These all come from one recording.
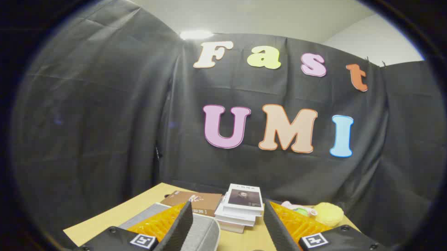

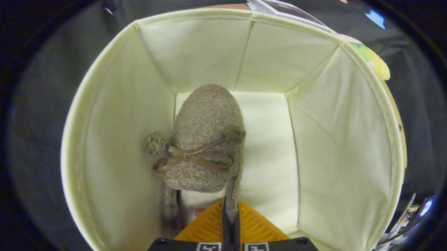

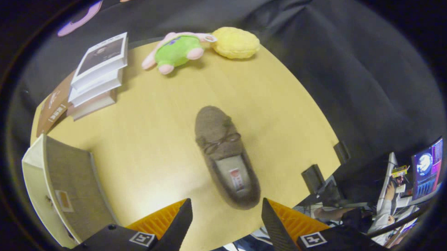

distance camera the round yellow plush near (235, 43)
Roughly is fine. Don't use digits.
Four hundred six millimetres
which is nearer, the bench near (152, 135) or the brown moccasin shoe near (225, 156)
The brown moccasin shoe
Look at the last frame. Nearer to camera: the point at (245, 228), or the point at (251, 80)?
The point at (245, 228)
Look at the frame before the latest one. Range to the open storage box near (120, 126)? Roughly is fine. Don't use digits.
Ninety-two millimetres
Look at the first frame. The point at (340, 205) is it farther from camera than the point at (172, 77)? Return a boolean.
False
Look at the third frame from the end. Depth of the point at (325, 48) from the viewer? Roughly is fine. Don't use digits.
Eight hundred sixty-two millimetres
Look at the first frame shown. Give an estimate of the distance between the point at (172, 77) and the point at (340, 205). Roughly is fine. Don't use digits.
One thousand six hundred eighty-one millimetres
